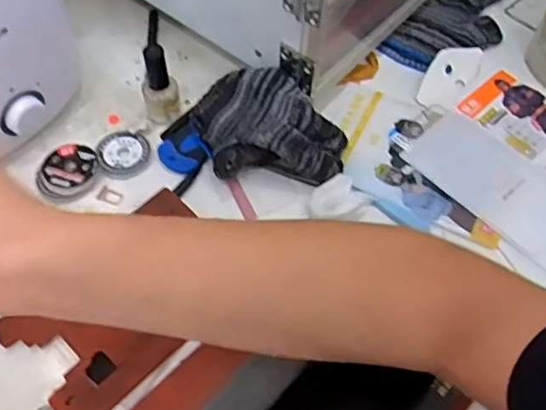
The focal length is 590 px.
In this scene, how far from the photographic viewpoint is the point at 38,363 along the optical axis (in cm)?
43.0

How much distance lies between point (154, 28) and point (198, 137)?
0.158 meters

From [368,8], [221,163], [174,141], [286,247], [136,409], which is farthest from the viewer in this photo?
[368,8]

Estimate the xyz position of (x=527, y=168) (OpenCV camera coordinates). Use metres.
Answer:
(0.228, -0.033, 0.525)

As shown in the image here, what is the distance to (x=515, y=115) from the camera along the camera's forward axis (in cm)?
55.3

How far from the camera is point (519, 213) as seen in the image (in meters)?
0.500

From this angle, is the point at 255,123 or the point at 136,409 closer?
the point at 136,409

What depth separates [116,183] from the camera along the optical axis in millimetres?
516

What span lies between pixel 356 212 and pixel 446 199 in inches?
3.36

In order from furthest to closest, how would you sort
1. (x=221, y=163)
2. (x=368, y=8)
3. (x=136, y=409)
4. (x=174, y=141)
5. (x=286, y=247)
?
(x=368, y=8) → (x=174, y=141) → (x=221, y=163) → (x=136, y=409) → (x=286, y=247)

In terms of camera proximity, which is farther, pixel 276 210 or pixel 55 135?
pixel 55 135

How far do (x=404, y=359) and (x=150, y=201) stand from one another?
0.262 m

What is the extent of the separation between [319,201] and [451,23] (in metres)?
0.273

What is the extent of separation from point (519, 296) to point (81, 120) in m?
0.416

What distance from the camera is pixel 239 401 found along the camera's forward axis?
0.407 meters

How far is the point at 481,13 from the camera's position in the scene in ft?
2.104

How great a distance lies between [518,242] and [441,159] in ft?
0.319

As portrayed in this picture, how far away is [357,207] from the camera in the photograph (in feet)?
1.581

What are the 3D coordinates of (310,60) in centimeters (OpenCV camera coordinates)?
(3.1, -12.1, 49.3)

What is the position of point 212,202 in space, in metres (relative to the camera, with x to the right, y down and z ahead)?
(-0.052, -0.003, 0.511)

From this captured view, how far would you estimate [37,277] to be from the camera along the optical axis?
0.259 metres

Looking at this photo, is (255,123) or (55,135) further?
(55,135)

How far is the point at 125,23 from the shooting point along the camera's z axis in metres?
0.620
